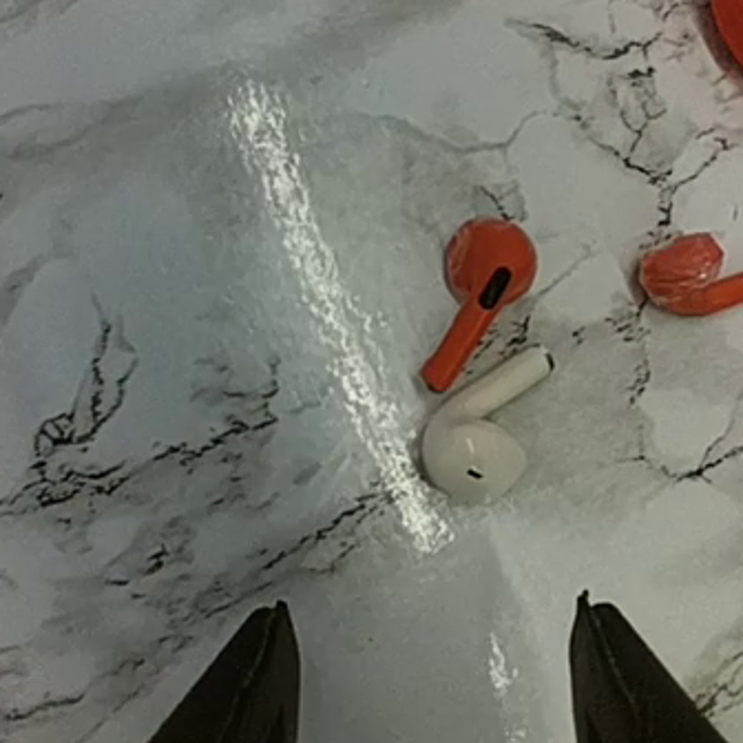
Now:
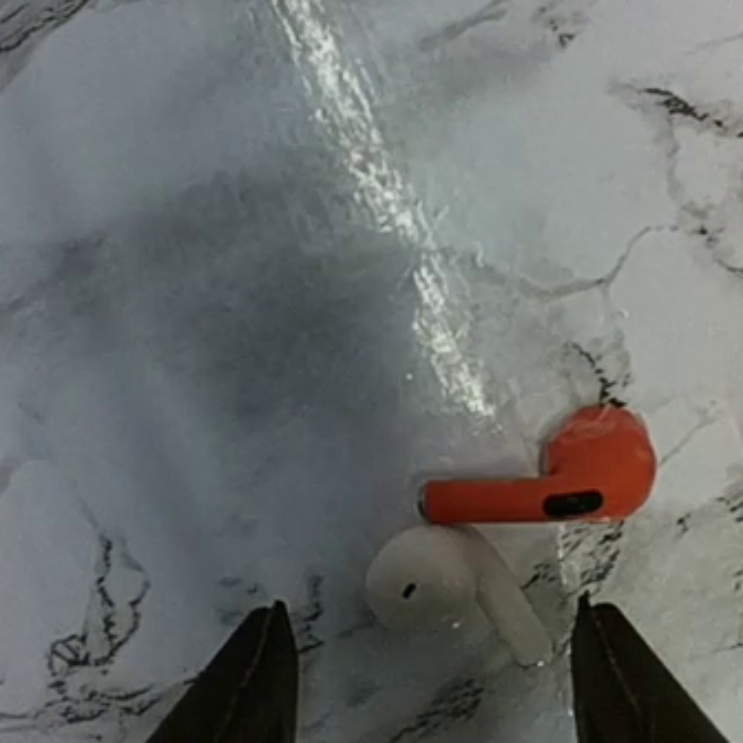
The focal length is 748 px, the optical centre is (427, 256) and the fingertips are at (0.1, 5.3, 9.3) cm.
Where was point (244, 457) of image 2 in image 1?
[228, 257]
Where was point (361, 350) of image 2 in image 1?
[323, 181]
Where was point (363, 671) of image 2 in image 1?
[309, 449]
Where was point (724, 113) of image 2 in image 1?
[592, 43]
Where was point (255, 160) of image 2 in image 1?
[254, 54]
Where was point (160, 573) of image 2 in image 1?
[147, 353]
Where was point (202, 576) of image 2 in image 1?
[182, 355]
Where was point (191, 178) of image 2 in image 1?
[207, 62]
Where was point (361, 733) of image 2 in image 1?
[305, 514]
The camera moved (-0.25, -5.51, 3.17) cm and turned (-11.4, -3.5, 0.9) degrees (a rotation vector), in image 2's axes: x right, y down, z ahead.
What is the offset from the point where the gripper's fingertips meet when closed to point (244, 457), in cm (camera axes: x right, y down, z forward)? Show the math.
Match in image 1: (228, 257)
Lens distortion: small
With the camera's turn undone = (228, 257) rotated by (11.4, 3.5, -0.9) degrees = (272, 110)
Shift in y = 110 - 457 = -347 px
Pixels from centre = 110 - 256 = -146 px
Depth = (focal length × move down - pixels from centre × move ahead) / shift = (748 × (-5.51) - (-146) × 3.17) / (-347) = (-4121.48 - (-462.82)) / (-347) = -3658.66 / (-347) = 10.5 cm
Right of the camera ≈ -2.7 cm
Down from the camera ≈ 3.0 cm
Offset = (right, down, depth) - fingertips = (-2.7, 3.0, 10.5) - (0.1, 5.3, 9.3) = (-2.8, -2.3, 1.2) cm
Would closing now pinch that exact spot? no
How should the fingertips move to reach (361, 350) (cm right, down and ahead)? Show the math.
Match in image 1: (323, 181)
Lens distortion: small
With the camera's turn undone = (323, 181) rotated by (11.4, 3.5, -0.9) degrees = (364, 28)
Shift in y = 28 - 350 = -322 px
Pixels from centre = 28 - 256 = -228 px
Depth = (focal length × move down - pixels from centre × move ahead) / shift = (748 × (-5.51) - (-228) × 3.17) / (-322) = (-4121.48 - (-722.76)) / (-322) = -3398.72 / (-322) = 10.6 cm
Right of the camera = (x - centre x) × depth / focal length = (361 - 427) × 10.6 / 748 = -0.9 cm
Down from the camera = (y - centre y) × depth / focal length = (350 - 256) × 10.6 / 748 = 1.3 cm
Offset = (right, down, depth) - fingertips = (-0.9, 1.3, 10.6) - (0.1, 5.3, 9.3) = (-1.0, -4.0, 1.3) cm
Would closing now pinch that exact spot? no
